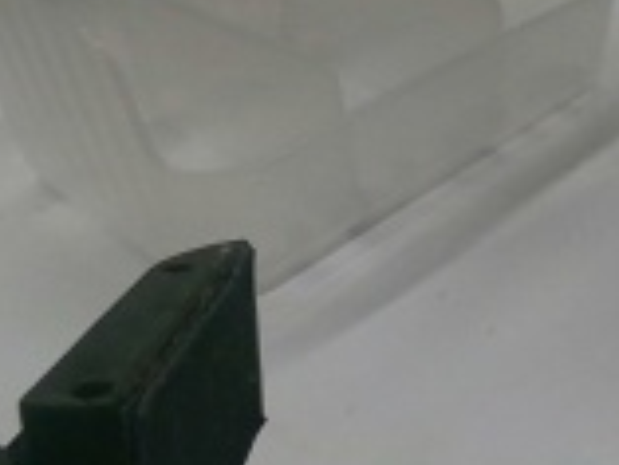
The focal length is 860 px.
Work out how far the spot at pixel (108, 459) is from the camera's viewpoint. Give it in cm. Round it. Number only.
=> 7
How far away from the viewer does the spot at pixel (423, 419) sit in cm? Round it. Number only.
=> 23
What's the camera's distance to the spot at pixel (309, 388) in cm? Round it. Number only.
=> 24
